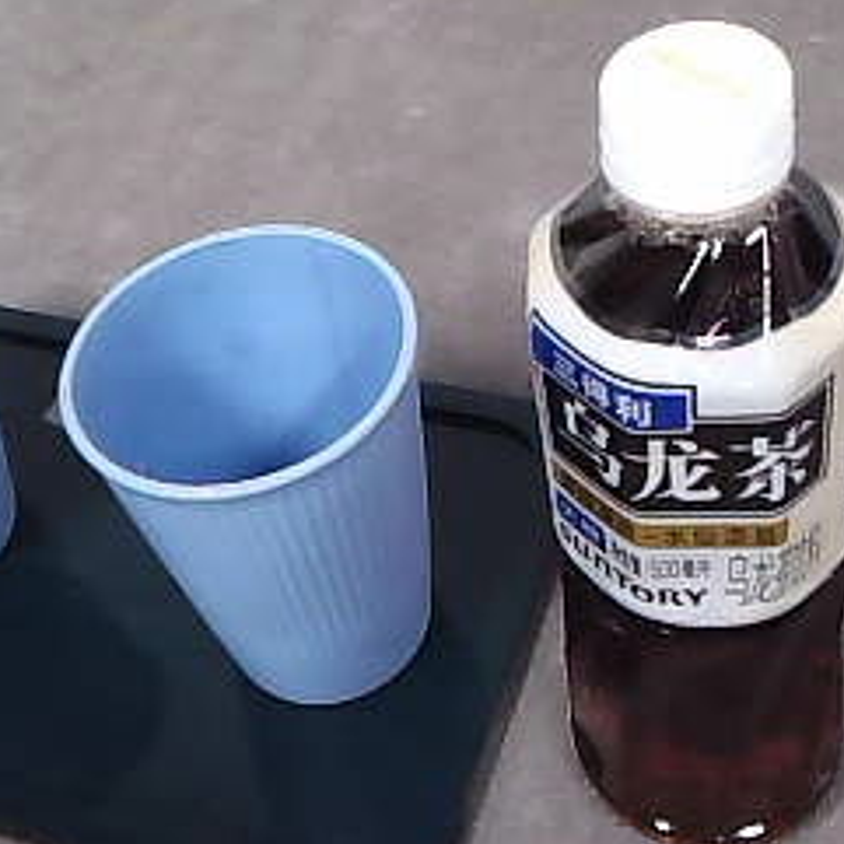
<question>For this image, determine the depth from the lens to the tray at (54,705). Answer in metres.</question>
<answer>Approx. 0.423 m.</answer>
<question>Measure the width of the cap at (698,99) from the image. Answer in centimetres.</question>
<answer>Approx. 3.0 cm.</answer>
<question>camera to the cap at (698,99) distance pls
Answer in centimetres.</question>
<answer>Approx. 25.0 cm.</answer>
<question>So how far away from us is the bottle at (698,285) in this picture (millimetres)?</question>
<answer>Approx. 259 mm.</answer>
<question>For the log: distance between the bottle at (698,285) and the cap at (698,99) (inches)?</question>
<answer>Approx. 1.2 in.</answer>
